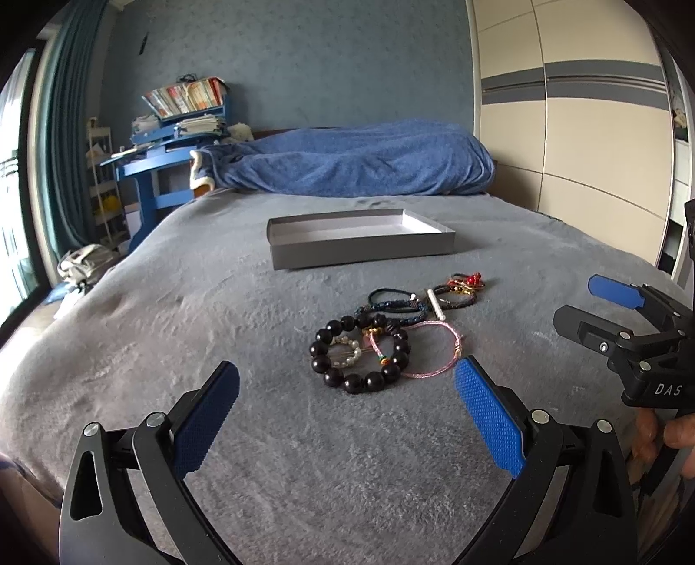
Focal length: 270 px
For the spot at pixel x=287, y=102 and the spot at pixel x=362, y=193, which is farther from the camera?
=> the spot at pixel x=287, y=102
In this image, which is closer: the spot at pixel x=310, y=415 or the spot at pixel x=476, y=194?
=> the spot at pixel x=310, y=415
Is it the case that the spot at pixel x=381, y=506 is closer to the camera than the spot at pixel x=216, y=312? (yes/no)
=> yes
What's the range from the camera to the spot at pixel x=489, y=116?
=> around 1.563 m
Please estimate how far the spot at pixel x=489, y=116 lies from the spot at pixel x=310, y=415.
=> around 2.303 m
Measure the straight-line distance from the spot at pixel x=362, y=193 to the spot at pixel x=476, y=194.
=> around 0.552 m
